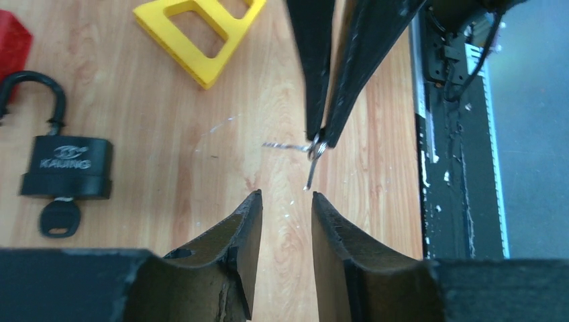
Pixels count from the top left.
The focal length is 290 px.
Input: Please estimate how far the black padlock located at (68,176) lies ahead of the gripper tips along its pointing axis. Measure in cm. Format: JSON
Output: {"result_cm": 4.8}
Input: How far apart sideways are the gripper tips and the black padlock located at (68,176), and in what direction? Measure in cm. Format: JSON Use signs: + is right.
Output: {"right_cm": -16.7}
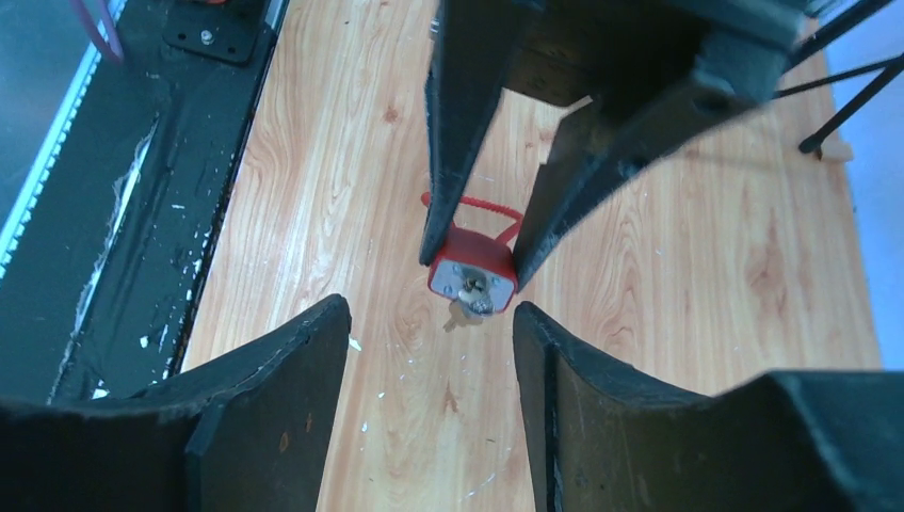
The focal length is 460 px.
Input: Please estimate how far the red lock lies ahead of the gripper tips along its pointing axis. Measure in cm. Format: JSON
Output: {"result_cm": 3.2}
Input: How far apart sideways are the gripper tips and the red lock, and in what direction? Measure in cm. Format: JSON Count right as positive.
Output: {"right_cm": 1.7}
